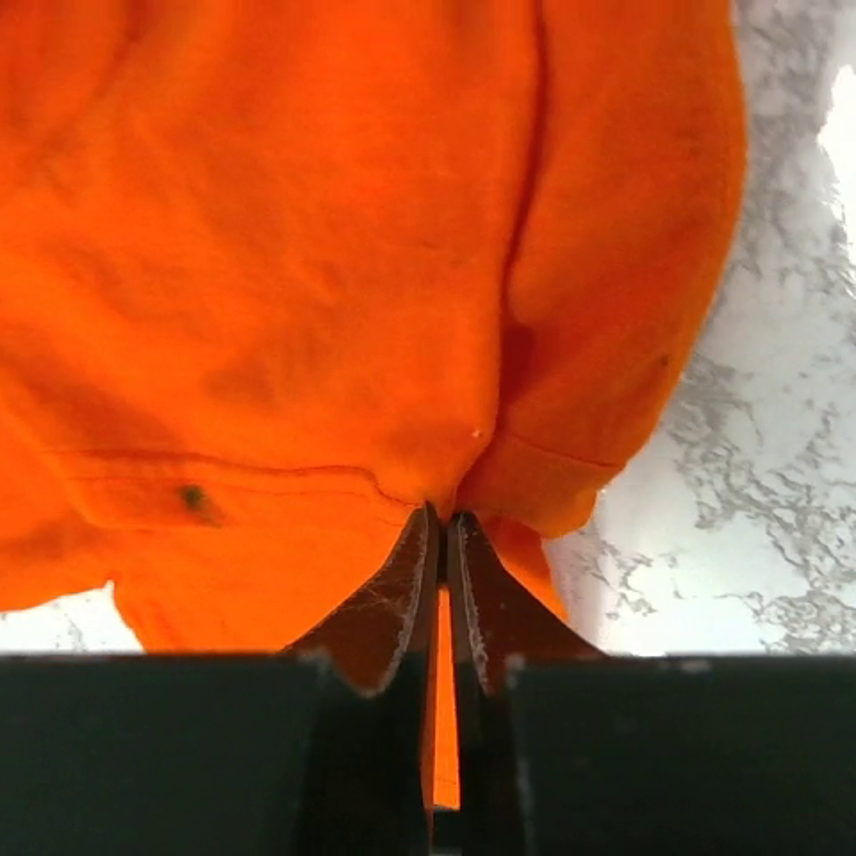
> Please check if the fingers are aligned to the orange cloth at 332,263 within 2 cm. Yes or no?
no
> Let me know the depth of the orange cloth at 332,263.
about 15.6 cm
